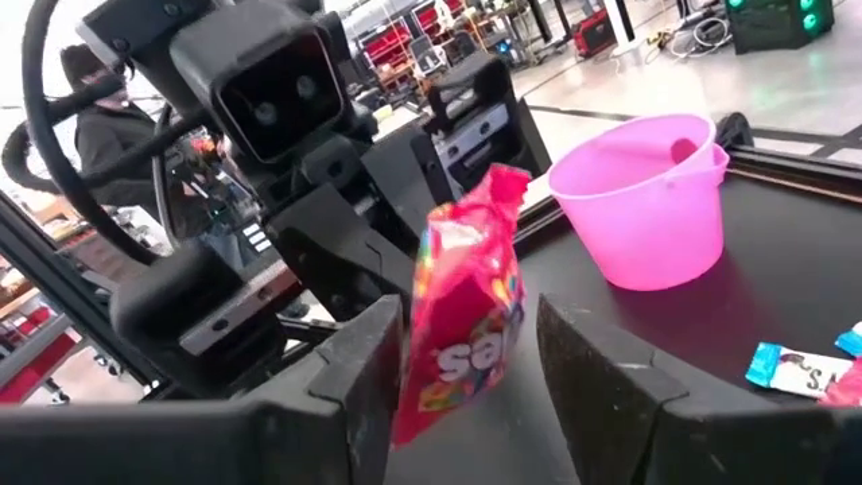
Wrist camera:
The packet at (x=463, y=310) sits 11 mm from the gripper's fingertips.
